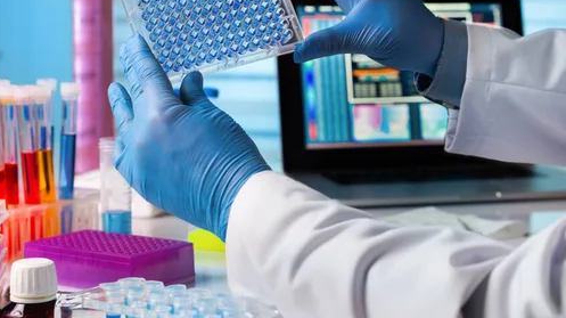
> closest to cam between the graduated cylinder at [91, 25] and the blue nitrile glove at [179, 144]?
I'd say the blue nitrile glove.
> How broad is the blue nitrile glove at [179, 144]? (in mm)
I'd put it at 86 millimeters.
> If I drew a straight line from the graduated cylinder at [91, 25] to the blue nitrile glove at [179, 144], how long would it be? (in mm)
Best guess: 648 millimeters.
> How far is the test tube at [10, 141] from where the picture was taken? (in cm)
Depth: 124.4 centimeters.
